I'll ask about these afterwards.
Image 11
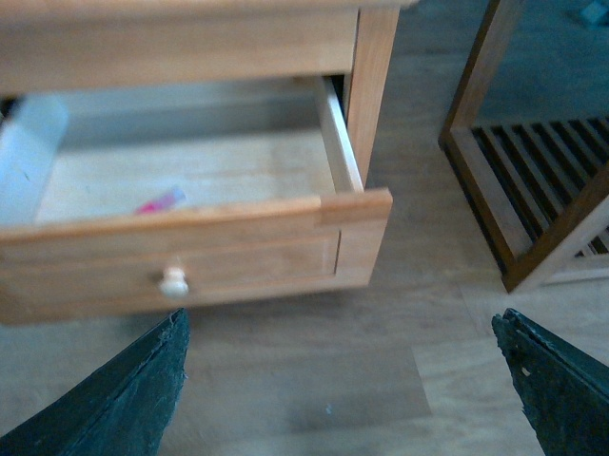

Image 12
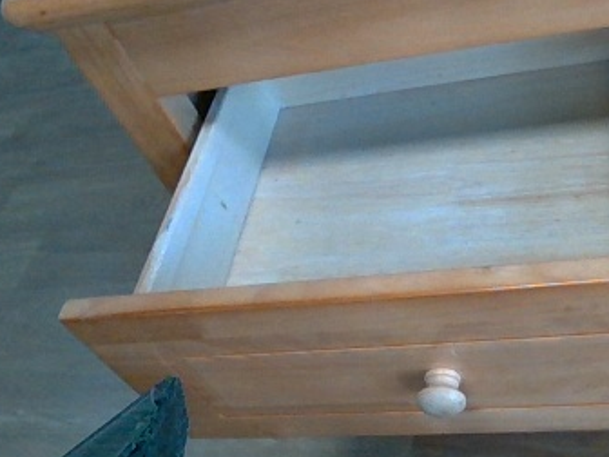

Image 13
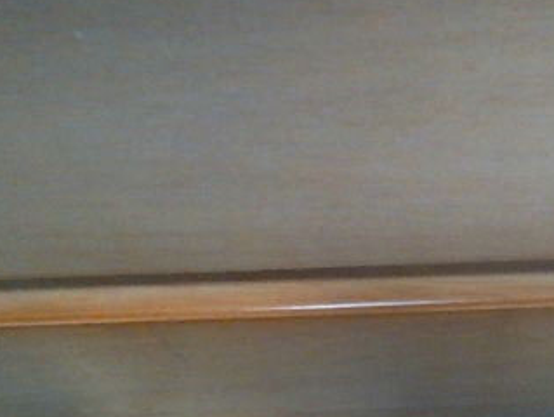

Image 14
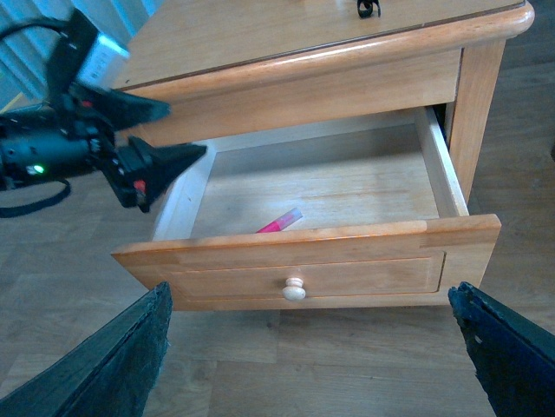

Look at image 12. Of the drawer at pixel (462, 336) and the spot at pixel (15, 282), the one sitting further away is the spot at pixel (15, 282).
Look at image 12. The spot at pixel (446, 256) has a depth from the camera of eighteen inches.
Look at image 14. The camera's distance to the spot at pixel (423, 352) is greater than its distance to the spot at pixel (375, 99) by eight inches.
